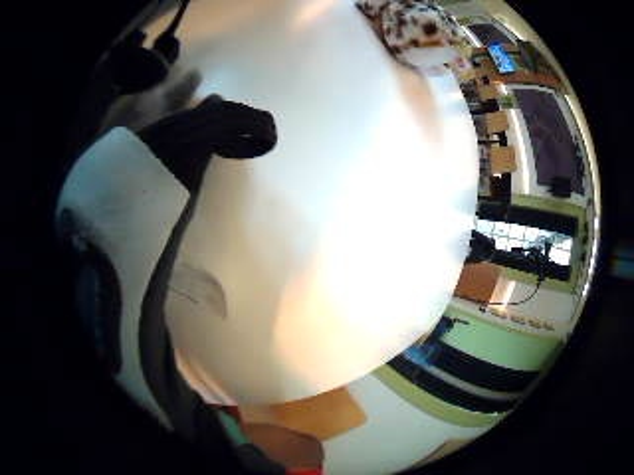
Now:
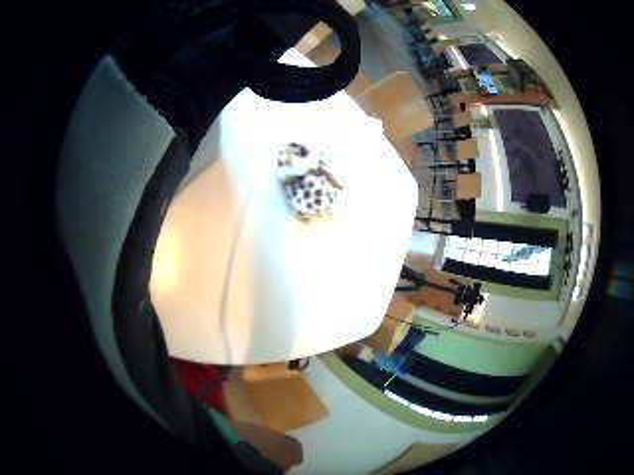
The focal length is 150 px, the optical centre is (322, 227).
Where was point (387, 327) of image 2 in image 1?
hidden
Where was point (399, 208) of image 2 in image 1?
[471, 150]
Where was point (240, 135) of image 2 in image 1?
out of view
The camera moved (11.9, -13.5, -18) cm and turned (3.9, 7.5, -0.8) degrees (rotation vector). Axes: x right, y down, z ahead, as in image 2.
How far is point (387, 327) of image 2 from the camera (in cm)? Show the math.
Same point in image 1: hidden, so can't triangulate
Estimated depth ≈ 160.2 cm
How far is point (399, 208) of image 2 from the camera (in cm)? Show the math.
Same point in image 1: (471, 150)
Lens distortion: too large to triangulate
Estimated depth ≈ 54.7 cm
